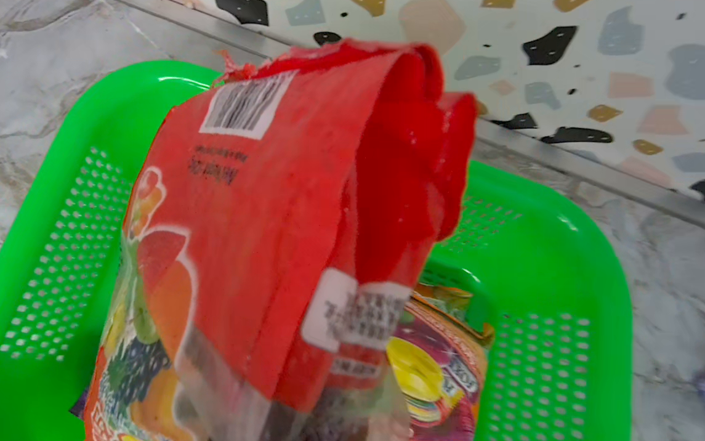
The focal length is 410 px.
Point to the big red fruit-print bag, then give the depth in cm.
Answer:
(265, 226), 9.1 cm

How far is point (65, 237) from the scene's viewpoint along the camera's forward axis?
23.0 centimetres

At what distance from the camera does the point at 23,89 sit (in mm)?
312

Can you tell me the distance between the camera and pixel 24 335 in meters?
0.213

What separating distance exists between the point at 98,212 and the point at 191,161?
18.7 centimetres

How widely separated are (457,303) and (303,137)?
292mm

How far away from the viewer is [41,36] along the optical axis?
32.8cm

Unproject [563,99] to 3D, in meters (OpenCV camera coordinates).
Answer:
(0.180, -0.102, 0.425)

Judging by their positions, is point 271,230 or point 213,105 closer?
point 271,230

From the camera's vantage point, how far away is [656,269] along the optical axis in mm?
453

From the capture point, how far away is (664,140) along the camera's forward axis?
447mm

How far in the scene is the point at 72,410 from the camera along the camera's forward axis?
0.792 ft

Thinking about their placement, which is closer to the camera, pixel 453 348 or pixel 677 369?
pixel 453 348

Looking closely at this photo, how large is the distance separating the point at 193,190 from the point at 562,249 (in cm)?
28.2

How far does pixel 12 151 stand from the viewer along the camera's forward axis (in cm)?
29.7

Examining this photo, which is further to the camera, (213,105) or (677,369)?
(677,369)

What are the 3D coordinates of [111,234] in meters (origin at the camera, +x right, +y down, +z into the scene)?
(-0.179, 0.010, 0.278)

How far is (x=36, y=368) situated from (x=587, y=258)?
36.7 centimetres
